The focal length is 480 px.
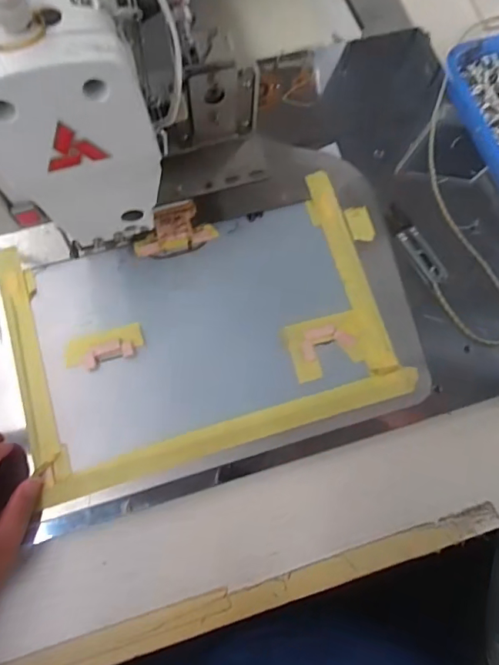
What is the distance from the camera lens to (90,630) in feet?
1.358

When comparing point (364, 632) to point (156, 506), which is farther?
point (364, 632)

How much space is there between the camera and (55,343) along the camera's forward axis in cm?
45.9

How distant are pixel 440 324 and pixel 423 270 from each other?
2.35 inches

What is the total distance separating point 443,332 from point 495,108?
11.92 inches

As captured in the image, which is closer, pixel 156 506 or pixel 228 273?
pixel 156 506

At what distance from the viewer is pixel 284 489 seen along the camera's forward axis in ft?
1.473

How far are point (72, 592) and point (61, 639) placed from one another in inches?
1.48

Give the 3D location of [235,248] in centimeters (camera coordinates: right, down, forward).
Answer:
(-1.5, -8.8, 50.0)

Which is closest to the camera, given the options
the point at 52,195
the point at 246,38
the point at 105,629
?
the point at 52,195

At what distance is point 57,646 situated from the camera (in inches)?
16.03

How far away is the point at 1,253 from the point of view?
479mm

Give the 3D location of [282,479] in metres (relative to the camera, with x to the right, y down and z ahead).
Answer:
(0.032, 0.139, 0.451)

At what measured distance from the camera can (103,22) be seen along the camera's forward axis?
25.2 cm

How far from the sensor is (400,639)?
22.44 inches

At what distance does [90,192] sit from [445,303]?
352 mm

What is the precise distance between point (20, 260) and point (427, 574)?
59.1cm

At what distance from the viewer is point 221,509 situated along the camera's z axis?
0.438 metres

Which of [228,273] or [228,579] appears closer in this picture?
[228,579]

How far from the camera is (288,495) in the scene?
448 mm

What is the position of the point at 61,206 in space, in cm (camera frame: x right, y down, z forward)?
(-13.6, -9.2, 34.7)

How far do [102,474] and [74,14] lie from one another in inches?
13.71

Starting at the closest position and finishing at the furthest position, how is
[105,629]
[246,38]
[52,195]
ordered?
[52,195] → [105,629] → [246,38]
